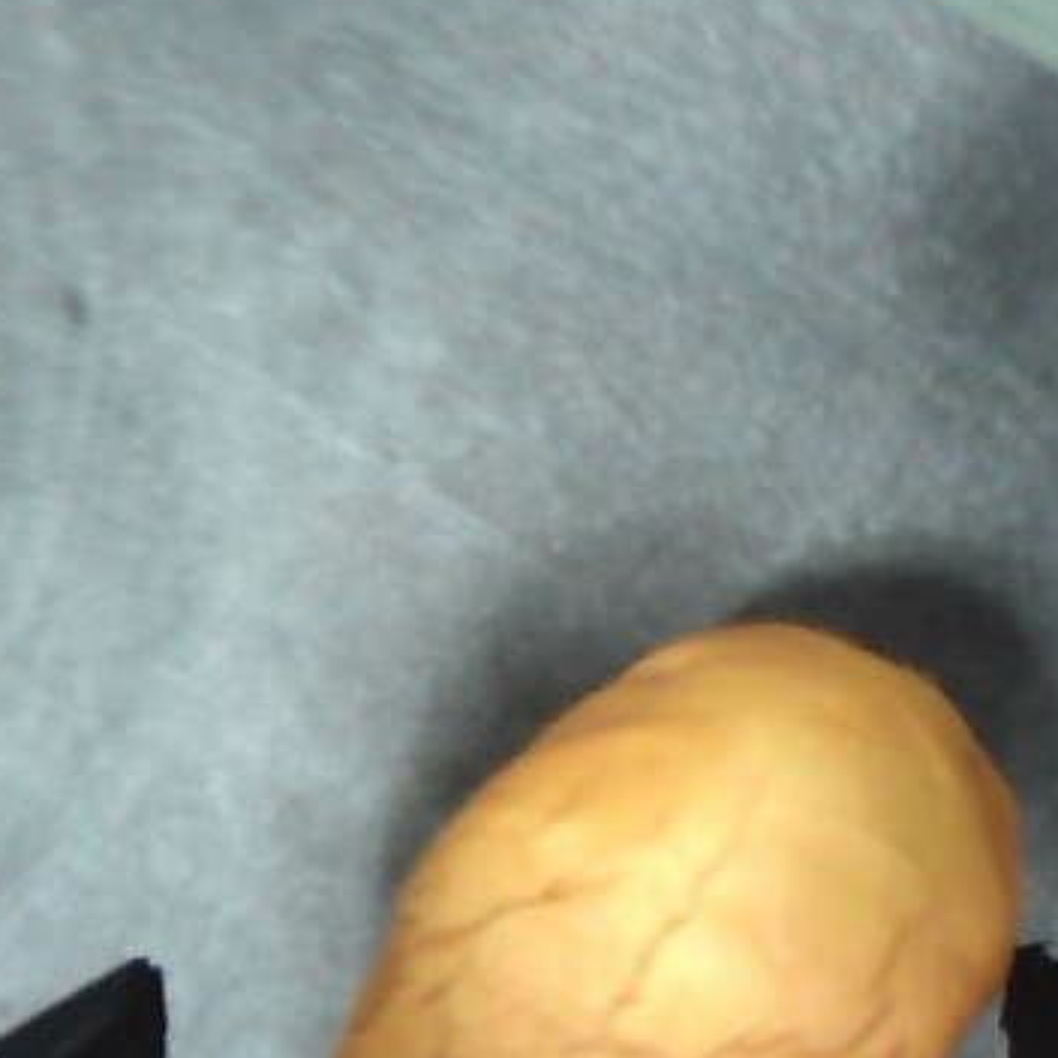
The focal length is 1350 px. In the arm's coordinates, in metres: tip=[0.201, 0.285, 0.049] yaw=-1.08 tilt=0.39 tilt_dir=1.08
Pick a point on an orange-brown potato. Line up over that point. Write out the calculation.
Orange-brown potato: pixel (650, 1011)
Going straight down, the gripper lands at: (593, 1000)
Gap right in the image ≈ 0.009 m
Gap up in the image ≈ 0.006 m
Image right, in the arm's axes = (cos(yaw), sin(yaw)) = (cos(-1.08), sin(-1.08)) = (0.471, -0.882)
Image up, in the arm's axes = (-sin(yaw), cos(yaw)) = (0.882, 0.471)
Move = gap right · image right + gap up · image up = 0.009 · (0.471, -0.882) + 0.006 · (0.882, 0.471) = (0.010, -0.005) m
New position = tip + move = (0.201, 0.285) + (0.010, -0.005) = (0.211, 0.280) m
Distance to move = √(0.010² + (-0.005)²) = 0.011 m
Lined up to begin with (within 0.02 m)? 0.011 < 0.02, so yes
